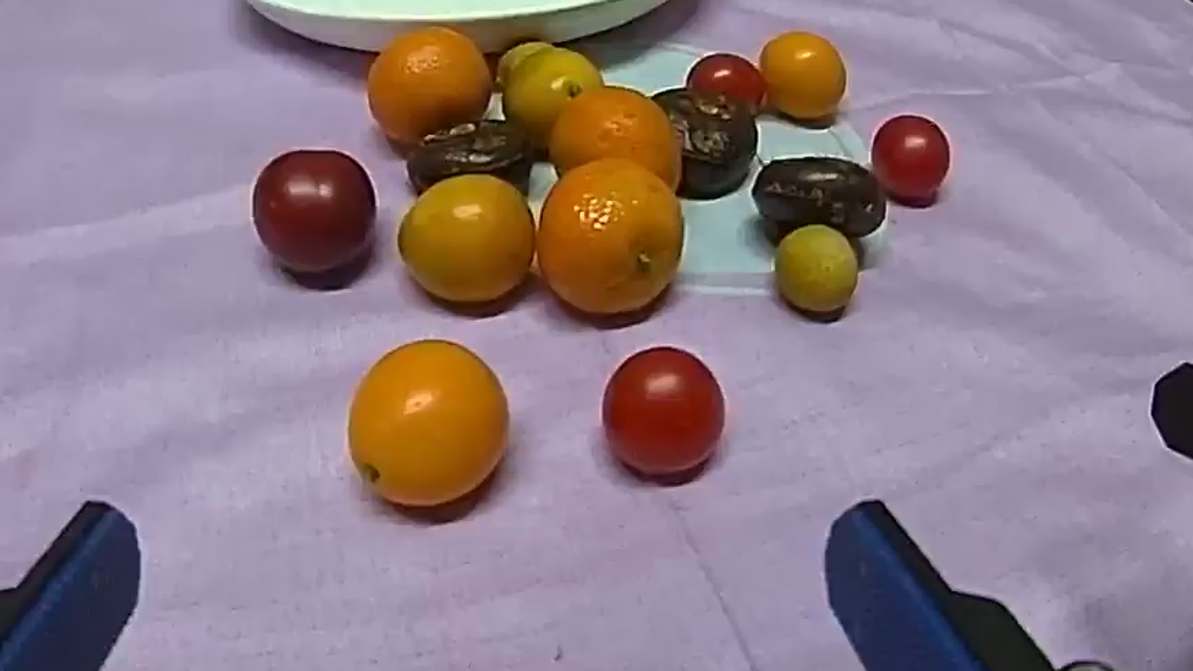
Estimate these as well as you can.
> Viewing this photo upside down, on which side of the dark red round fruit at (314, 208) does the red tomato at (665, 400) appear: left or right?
left
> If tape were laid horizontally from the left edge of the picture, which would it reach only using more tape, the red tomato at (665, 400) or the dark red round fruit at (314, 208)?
the red tomato
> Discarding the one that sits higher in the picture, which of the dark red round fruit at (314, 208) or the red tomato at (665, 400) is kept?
the red tomato
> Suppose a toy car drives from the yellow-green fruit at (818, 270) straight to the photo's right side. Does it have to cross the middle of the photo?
no
